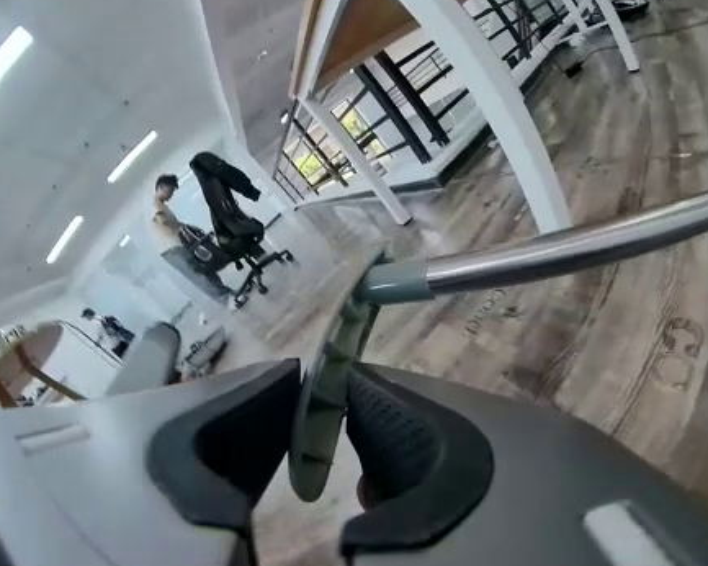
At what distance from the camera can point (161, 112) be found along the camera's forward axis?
804.6cm

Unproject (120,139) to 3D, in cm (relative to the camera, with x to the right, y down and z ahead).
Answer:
(-1075.1, -631.7, 726.7)

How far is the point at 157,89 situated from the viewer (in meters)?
6.655

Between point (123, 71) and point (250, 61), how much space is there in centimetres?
703.2

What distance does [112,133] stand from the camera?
21.569 ft

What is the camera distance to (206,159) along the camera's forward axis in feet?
11.772

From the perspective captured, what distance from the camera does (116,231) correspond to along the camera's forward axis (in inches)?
388.02

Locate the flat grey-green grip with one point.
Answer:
[318, 404]

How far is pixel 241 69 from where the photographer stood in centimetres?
934.5

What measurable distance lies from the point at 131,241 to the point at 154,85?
8.382 metres

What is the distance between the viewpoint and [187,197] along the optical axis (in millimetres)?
10798

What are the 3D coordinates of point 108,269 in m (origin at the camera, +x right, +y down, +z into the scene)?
(-13.978, -0.292, 10.332)

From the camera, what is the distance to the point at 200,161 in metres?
3.525
